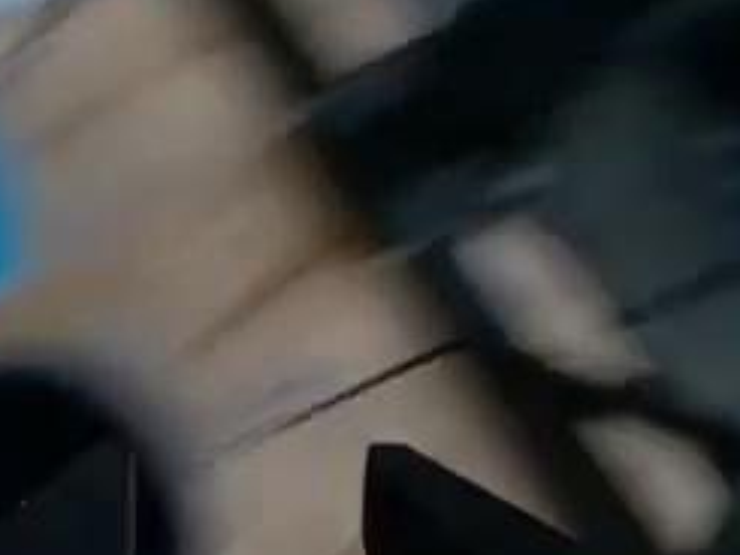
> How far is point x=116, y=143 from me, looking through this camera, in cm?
Approximately 52.0 centimeters
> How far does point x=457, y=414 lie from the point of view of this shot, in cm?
Approximately 63.2 centimeters
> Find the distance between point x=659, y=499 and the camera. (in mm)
Approximately 749 millimeters
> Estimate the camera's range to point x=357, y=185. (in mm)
Approximately 645 millimeters
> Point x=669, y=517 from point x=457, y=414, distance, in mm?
Approximately 215 millimeters
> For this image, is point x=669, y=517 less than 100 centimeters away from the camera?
Yes
